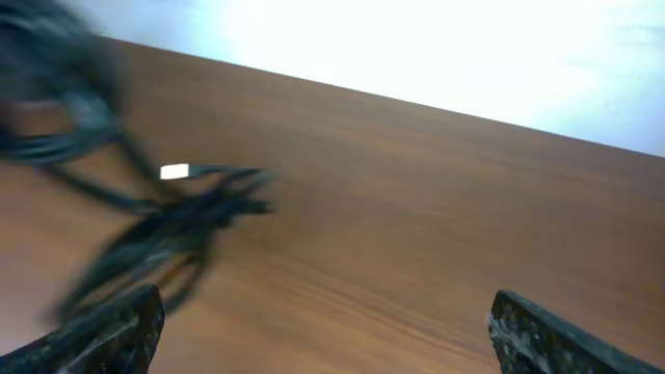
Operator: Does the gap between the lens and pixel (214, 133) exceed 310 millimetres? Return a boolean.
Robot: true
Operator: Depth check: which is nearer the camera, pixel (328, 185) or pixel (303, 266)?
Robot: pixel (303, 266)
Operator: What's the as-the-crow-flies distance from pixel (519, 343) to pixel (328, 185) (mm)? Digits only.
Robot: 448
Operator: Give me the range from the camera to pixel (519, 343). Use mm. Digits only.
Robot: 83
Operator: Tell me which of pixel (638, 117) and pixel (206, 47) is more distant from the lens.
Robot: pixel (206, 47)
Operator: Range to pixel (60, 99) (mm)? Digits only.
Robot: 137
Operator: need distance pixel (303, 266) to pixel (206, 47)
Use mm. Digits only.
Robot: 567
